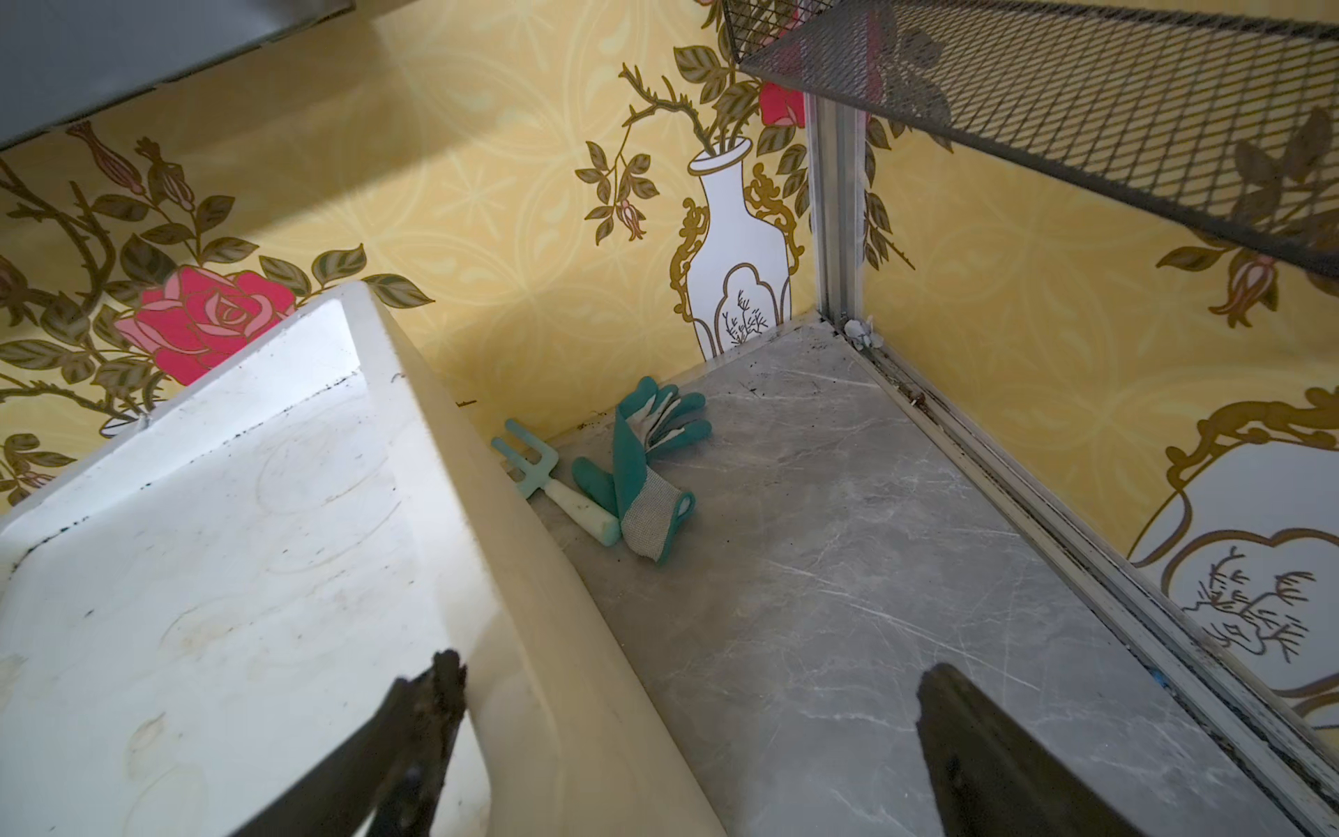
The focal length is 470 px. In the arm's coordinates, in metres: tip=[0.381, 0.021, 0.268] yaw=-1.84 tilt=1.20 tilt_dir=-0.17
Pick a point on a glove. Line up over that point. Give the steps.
Glove: pixel (637, 464)
Where the gripper would land: (790, 808)
Offset right in the picture ≈ -0.103 m
Offset up in the picture ≈ 0.235 m
Picture right, in the arm's axes = (cos(yaw), sin(yaw)) = (cos(-1.84), sin(-1.84)) = (-0.266, -0.964)
Picture up, in the arm's axes = (-sin(yaw), cos(yaw)) = (0.964, -0.266)
Move = offset right · picture right + offset up · picture up = -0.103 · (-0.266, -0.964) + 0.235 · (0.964, -0.266) = (0.254, 0.037) m
Target = tip + move = (0.381, 0.021) + (0.254, 0.037) = (0.635, 0.058) m
Length of the move = √(0.254² + 0.037²) = 0.257 m
Already lined up (within 0.02 m)? 0.257 ≥ 0.02, so no
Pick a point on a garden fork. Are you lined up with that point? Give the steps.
Garden fork: pixel (558, 487)
Where the gripper would land: (790, 808)
Offset right in the picture ≈ -0.192 m
Offset up in the picture ≈ 0.240 m
Picture right, in the arm's axes = (cos(yaw), sin(yaw)) = (cos(-1.84), sin(-1.84)) = (-0.266, -0.964)
Picture up, in the arm's axes = (-sin(yaw), cos(yaw)) = (0.964, -0.266)
Move = offset right · picture right + offset up · picture up = -0.192 · (-0.266, -0.964) + 0.240 · (0.964, -0.266) = (0.282, 0.121) m
Target = tip + move = (0.381, 0.021) + (0.282, 0.121) = (0.663, 0.142) m
Length of the move = √(0.282² + 0.121²) = 0.307 m
Lined up (within 0.02 m)? 0.307 ≥ 0.02, so no
